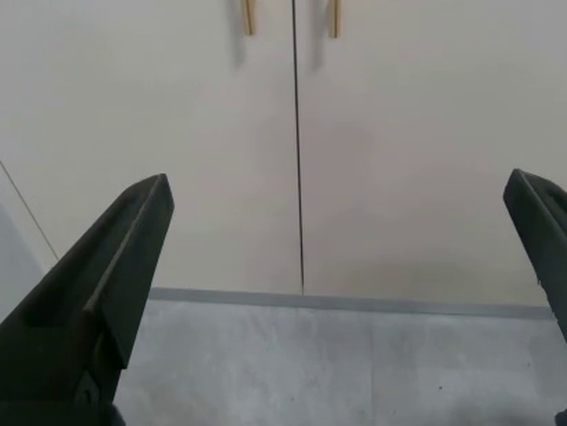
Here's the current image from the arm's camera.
Guess how far the cabinet doors @ (297, 118) is from the lens.
a: 103.2 cm
b: 25.0 cm
c: 12.3 cm
d: 50.8 cm
=> d: 50.8 cm
how much farther is the surface at (272, 425) compared to the surface at (189, 106)
a: 27.0 cm
b: 18.5 cm
=> b: 18.5 cm
In this picture, how far from the camera is the surface at (140, 138)?
a: 54.8 cm
b: 35.2 cm
=> a: 54.8 cm
Which is further into the scene, the surface at (276, 138) or the surface at (369, 392)?
a: the surface at (276, 138)
b: the surface at (369, 392)
=> b: the surface at (369, 392)
Which one is deeper in the image, the surface at (307, 115) or the surface at (244, 9)?
a: the surface at (307, 115)
b: the surface at (244, 9)
=> a: the surface at (307, 115)
What is the Euclidean distance between the surface at (369, 392) and the cabinet doors @ (297, 118)?
a: 12.7 cm
b: 88.6 cm
c: 46.3 cm
d: 24.2 cm
=> c: 46.3 cm
The surface at (244, 9) from the surface at (276, 138), distance?
a: 7.5 cm
b: 33.5 cm
c: 15.9 cm
d: 71.0 cm
=> c: 15.9 cm
